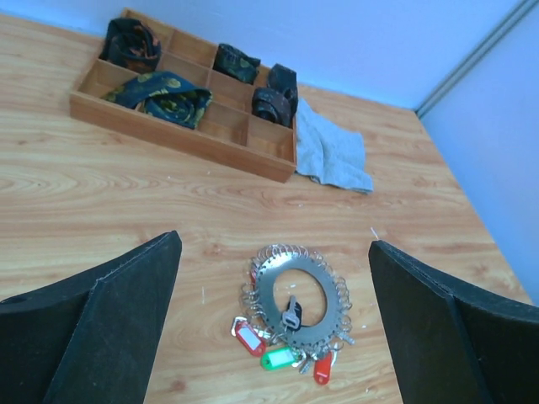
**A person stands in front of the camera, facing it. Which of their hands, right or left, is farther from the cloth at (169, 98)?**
Left

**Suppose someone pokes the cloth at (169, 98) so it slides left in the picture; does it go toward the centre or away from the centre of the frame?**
Away from the centre

